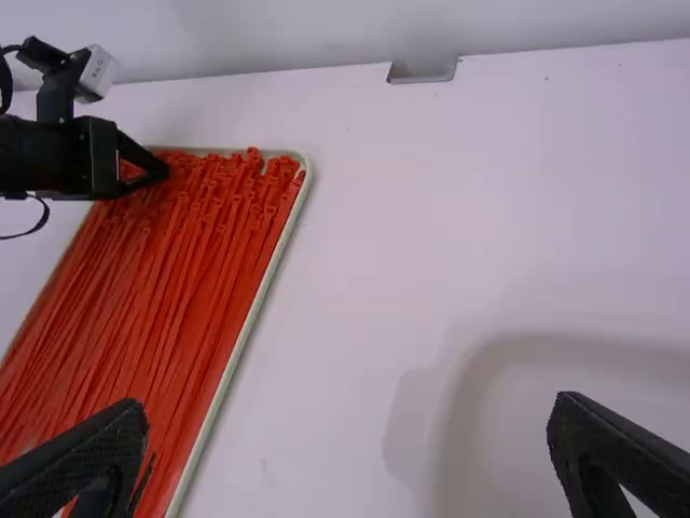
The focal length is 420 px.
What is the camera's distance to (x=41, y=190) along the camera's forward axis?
34.3cm

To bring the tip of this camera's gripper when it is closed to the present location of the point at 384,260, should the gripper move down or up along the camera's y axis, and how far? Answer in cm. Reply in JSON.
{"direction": "up", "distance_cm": 3.7}

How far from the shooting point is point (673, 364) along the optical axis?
22.7 centimetres

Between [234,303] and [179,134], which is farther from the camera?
[179,134]

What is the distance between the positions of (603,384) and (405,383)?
0.369ft

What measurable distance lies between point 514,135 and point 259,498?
1.050 ft

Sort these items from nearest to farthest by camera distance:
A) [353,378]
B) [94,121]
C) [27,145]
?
[353,378] < [27,145] < [94,121]

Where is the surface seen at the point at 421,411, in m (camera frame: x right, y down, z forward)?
(0.046, 0.092, 0.263)

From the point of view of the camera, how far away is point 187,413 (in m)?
0.312

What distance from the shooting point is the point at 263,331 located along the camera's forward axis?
0.329 m

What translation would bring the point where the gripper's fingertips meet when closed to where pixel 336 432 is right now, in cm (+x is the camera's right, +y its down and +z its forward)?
(-0.7, 7.5, 18.1)

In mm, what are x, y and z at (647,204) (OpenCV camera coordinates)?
(194, -38, 270)

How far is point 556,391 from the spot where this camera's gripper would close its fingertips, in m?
0.192

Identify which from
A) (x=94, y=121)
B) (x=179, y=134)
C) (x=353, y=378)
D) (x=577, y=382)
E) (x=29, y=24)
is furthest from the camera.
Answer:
(x=29, y=24)

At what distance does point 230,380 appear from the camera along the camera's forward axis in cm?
31.8

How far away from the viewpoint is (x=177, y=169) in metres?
0.440

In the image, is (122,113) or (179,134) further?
(122,113)

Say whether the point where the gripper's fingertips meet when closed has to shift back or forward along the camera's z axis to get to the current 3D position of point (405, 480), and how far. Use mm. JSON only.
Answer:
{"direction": "forward", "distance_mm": 154}

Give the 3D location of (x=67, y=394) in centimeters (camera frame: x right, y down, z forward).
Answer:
(-24.2, 11.3, 36.2)

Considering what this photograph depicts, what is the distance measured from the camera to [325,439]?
0.276 meters

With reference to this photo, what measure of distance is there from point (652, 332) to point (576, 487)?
0.199 meters

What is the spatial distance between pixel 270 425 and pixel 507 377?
0.530 feet

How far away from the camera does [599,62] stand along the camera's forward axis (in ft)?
1.087

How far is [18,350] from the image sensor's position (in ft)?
1.351

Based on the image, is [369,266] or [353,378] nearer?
[353,378]

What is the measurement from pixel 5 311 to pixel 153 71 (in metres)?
0.356

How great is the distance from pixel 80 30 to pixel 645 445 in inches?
28.27
